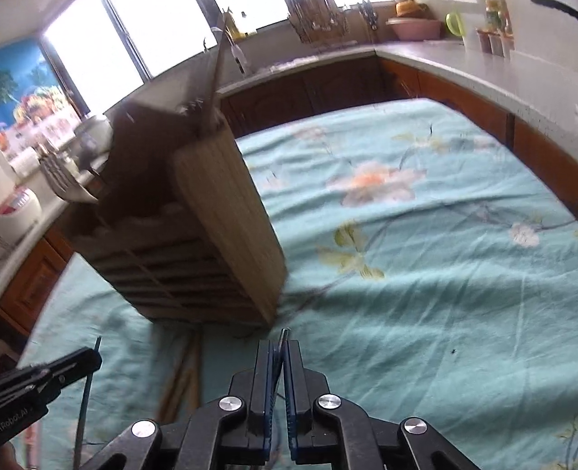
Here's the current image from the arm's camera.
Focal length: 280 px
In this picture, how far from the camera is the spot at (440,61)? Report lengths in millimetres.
Its depth is about 561 millimetres.
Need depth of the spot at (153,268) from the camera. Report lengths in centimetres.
Depth: 17.8 centimetres.
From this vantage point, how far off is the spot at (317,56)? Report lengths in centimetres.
Its depth is about 116.7 centimetres.
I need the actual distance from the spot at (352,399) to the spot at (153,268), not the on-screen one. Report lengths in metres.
Around 0.156 metres, point to point.
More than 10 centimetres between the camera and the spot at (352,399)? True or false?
true
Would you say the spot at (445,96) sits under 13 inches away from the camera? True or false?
false
